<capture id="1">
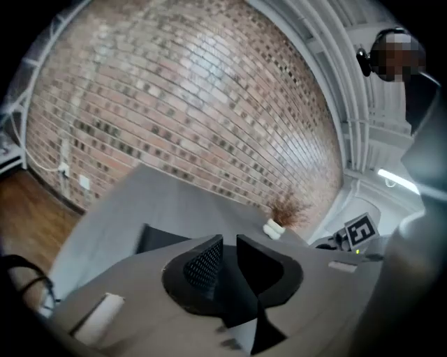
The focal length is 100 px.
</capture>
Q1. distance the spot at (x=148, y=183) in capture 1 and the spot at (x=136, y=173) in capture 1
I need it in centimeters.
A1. 7.1 cm

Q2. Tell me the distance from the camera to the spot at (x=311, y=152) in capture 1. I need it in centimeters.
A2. 104.1 cm

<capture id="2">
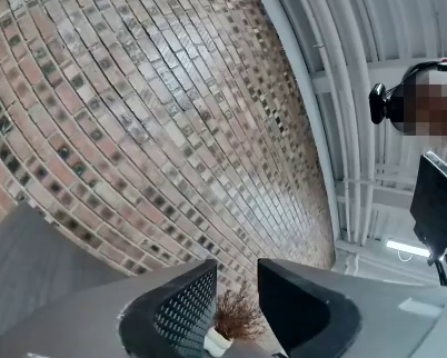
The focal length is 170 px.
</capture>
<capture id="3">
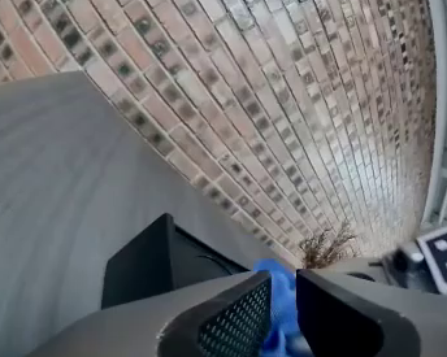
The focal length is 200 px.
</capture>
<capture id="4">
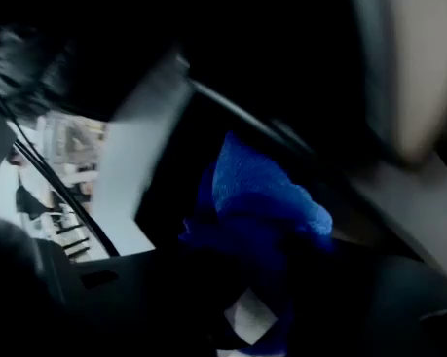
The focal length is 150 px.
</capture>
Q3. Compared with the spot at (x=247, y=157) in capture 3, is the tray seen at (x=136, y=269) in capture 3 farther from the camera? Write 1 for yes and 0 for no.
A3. 0

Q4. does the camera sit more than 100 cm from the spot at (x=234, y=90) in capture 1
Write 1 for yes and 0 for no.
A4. 0

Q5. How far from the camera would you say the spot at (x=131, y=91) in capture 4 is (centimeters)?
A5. 17.8 cm

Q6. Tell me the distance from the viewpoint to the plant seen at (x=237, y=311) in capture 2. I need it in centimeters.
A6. 47.2 cm

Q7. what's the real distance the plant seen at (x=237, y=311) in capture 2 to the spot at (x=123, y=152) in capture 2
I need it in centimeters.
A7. 69.3 cm

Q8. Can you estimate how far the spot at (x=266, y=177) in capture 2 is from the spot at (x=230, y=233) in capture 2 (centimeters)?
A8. 43.1 cm

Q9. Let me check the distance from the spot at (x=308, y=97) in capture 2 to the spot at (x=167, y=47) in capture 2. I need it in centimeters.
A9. 123.6 cm

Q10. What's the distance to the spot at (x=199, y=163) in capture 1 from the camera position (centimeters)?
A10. 66.1 cm

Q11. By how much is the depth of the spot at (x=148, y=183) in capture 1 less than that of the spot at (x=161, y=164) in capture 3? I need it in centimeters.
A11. 14.3 cm

